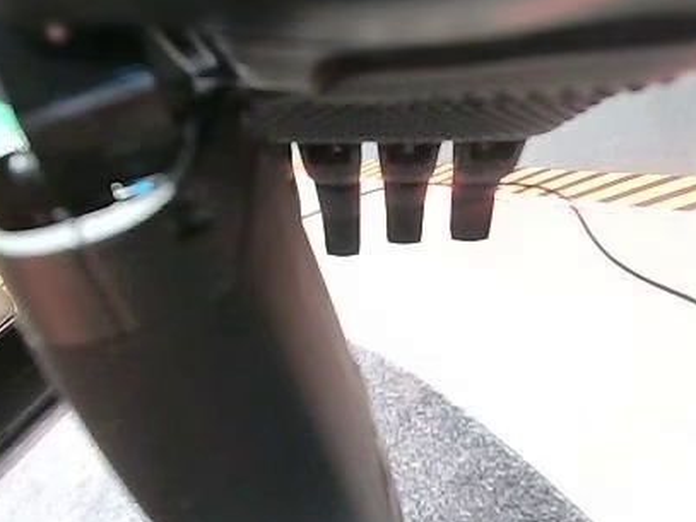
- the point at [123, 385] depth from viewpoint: 0.064 m
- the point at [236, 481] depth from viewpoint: 0.072 m
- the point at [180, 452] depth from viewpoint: 0.069 m
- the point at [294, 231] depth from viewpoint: 0.072 m
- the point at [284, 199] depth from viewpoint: 0.070 m
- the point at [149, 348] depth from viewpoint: 0.063 m
